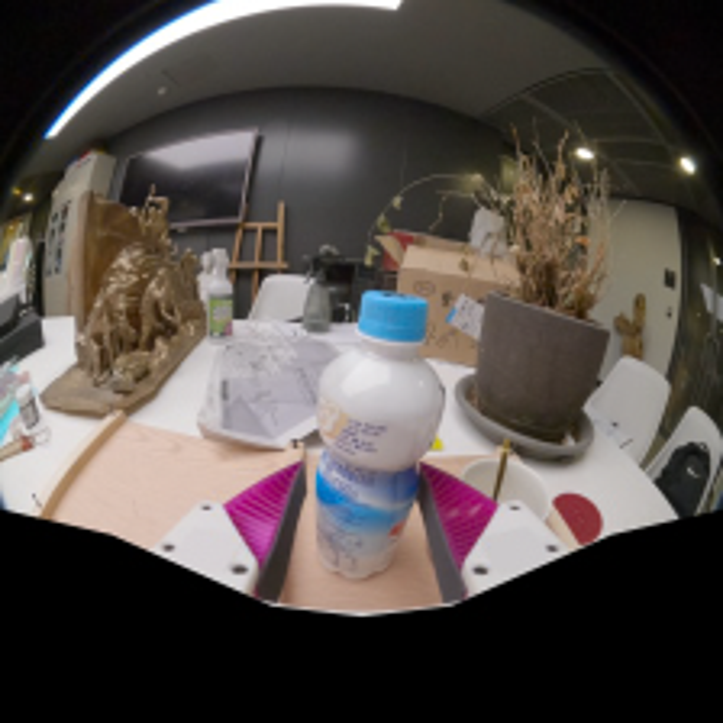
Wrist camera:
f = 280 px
**Question:** So is the dark wall at [356, 146] further from the camera than 5000 millimeters, would you say? Answer in JSON.
**Answer:** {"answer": false}

**Question:** What's the depth to the dark screen at [188, 175], in millimetres? No need to be exact. Answer in JSON.
**Answer:** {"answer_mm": 1672}

**Question:** I want to know how far the cluttered table at [169, 414] is from the camera. [millimetres] No need to be exact. Answer in JSON.
**Answer:** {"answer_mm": 335}

**Question:** Which object, the wooden easel at [263, 246] or the surface at [175, 317], has more distance to the camera? Answer in JSON.
**Answer:** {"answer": "wooden easel at [263, 246]"}

**Question:** Distance from the cluttered table at [169, 414] to the dark screen at [188, 175], in millimetres? No need to be exact. Answer in JSON.
**Answer:** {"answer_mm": 2480}

**Question:** What is the depth value of the surface at [463, 524], in millimetres? No need to be exact. Answer in JSON.
**Answer:** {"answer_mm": 89}

**Question:** The surface at [227, 366]: less than 830 millimeters from camera? Answer in JSON.
**Answer:** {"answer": true}

